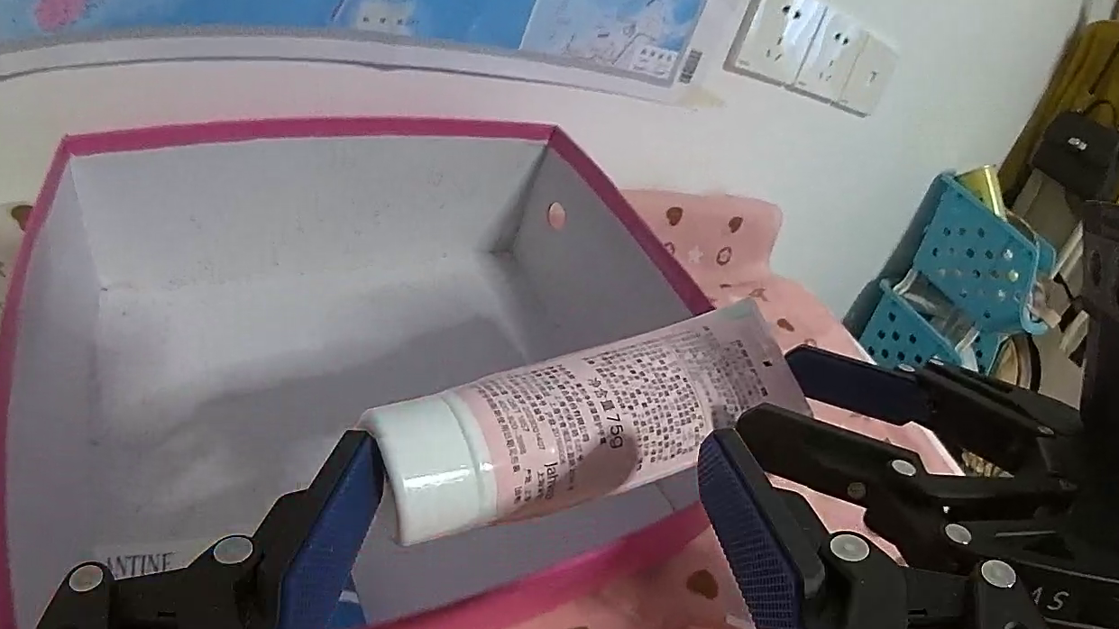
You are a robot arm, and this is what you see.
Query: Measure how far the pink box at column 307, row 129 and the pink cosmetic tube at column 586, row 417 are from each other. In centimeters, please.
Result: 21.8 cm
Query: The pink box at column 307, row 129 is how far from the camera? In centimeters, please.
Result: 26.0 cm
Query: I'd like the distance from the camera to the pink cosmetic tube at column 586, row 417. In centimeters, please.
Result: 13.0 cm
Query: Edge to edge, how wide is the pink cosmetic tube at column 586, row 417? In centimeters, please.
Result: 3.7 cm
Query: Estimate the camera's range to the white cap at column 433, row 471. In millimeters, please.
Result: 107 mm
